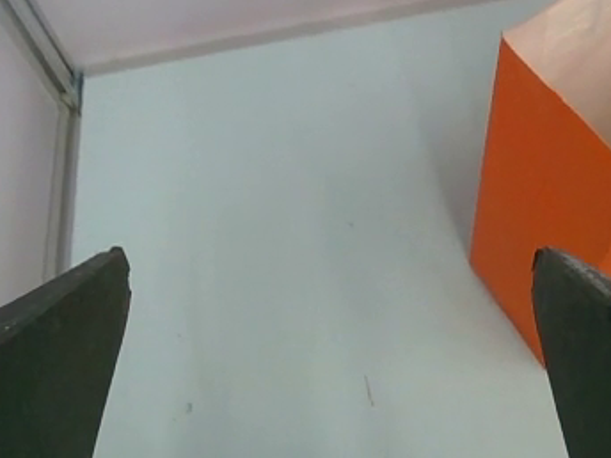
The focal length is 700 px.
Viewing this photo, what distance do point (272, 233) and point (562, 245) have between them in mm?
279

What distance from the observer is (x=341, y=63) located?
0.699 meters

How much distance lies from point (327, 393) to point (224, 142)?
10.42 inches

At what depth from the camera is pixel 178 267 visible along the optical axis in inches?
23.95

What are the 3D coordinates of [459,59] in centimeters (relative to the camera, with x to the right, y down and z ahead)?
(15.4, -17.0, 68.1)

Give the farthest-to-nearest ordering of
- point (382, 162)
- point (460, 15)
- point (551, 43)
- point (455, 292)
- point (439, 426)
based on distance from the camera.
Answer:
1. point (460, 15)
2. point (382, 162)
3. point (455, 292)
4. point (439, 426)
5. point (551, 43)

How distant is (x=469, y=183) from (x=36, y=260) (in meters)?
0.398

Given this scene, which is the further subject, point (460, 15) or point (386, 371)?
point (460, 15)

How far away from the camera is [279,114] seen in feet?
2.224

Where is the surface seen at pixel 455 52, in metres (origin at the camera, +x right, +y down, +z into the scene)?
(0.152, -0.179, 0.687)

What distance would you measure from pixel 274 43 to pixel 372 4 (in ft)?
0.380

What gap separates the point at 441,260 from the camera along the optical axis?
22.64 inches

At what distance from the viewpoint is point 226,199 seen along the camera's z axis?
2.085 ft

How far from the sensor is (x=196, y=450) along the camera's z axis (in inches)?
20.81

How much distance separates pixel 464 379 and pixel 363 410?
8.0cm

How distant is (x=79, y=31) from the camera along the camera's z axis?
724 millimetres

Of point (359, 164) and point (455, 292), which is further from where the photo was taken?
point (359, 164)

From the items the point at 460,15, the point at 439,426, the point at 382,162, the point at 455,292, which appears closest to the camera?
the point at 439,426

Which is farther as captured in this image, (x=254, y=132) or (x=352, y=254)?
(x=254, y=132)

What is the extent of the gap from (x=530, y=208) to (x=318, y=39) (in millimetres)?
381

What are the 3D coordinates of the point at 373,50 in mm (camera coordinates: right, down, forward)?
(71, -184, 702)

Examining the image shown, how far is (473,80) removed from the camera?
666 mm

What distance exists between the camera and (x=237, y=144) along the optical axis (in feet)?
2.185
